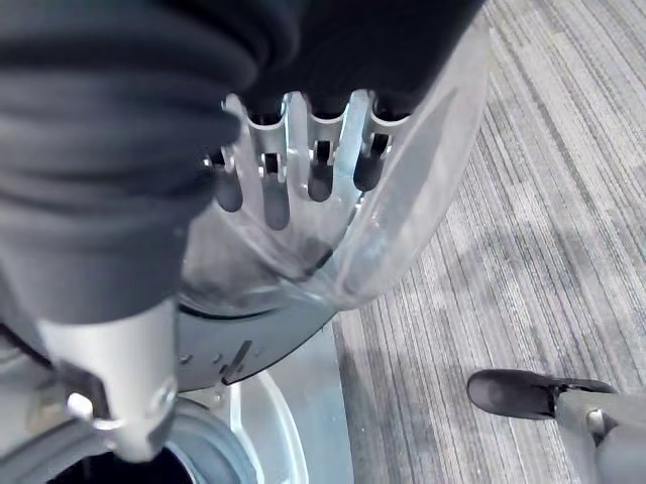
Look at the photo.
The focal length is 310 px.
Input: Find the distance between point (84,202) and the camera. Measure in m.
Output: 0.063 meters
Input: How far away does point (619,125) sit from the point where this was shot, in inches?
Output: 23.3 inches
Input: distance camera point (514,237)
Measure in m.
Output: 0.593 meters
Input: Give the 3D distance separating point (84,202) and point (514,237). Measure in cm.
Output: 67.5 centimeters
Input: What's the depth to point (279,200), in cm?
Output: 20.6 centimeters
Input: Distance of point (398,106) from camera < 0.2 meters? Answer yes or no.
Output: yes
